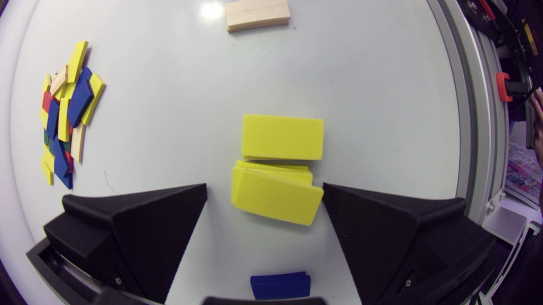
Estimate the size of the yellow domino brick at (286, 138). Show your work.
Real size ≈ 4.2 cm
Edges: (242, 136), (323, 140)
Apparent size = √((323 − 242)² + (140 − 136)²) = 81 px
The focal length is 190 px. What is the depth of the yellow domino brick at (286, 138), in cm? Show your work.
Depth = focal length × real size / apparent size = 190 × 4.2 / 81 = 9.9 cm
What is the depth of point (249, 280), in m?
0.120
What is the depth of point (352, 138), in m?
0.111
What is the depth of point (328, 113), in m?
0.111
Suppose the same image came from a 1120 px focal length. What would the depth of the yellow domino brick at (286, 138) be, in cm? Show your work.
Depth = focal length × real size / apparent size = 1120 × 4.2 / 81 = 58.1 cm
